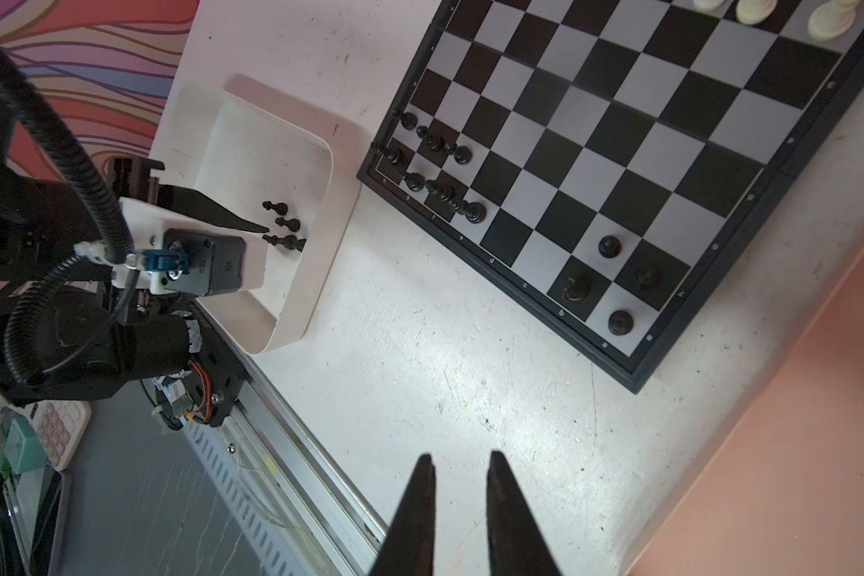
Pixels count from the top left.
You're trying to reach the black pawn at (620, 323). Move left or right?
right
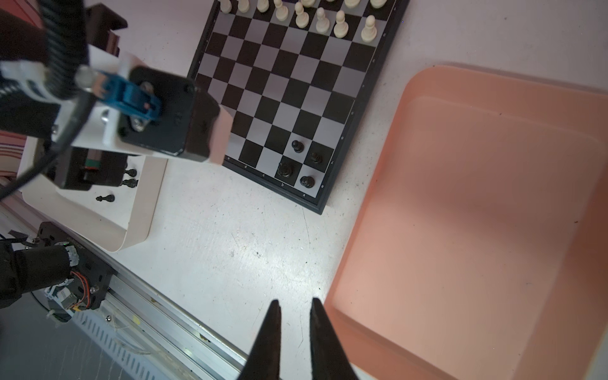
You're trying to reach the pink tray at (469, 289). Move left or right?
right
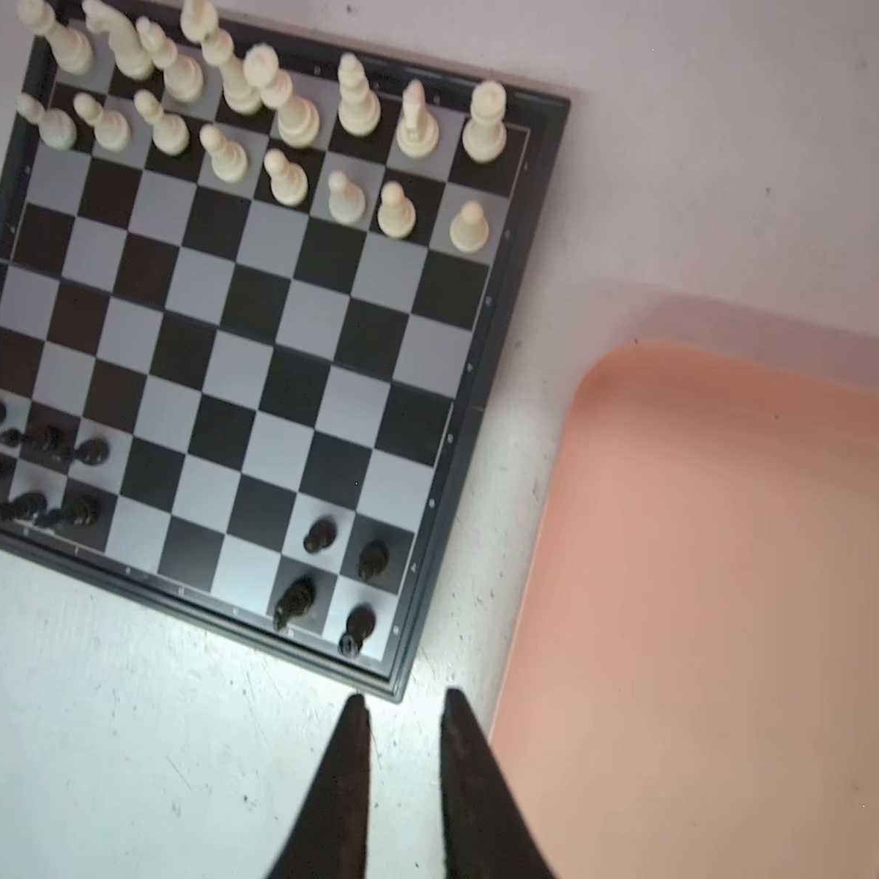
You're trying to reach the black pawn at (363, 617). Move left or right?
left
